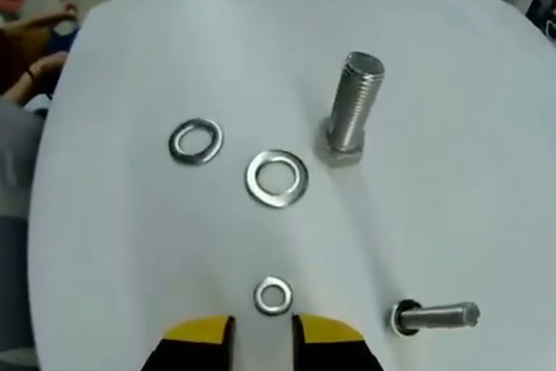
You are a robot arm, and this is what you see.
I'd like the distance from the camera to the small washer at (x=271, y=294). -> About 5.1 inches
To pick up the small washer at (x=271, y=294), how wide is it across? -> About 0.7 inches
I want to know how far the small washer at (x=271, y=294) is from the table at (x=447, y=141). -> About 6.5 inches
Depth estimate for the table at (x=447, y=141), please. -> About 6.3 inches
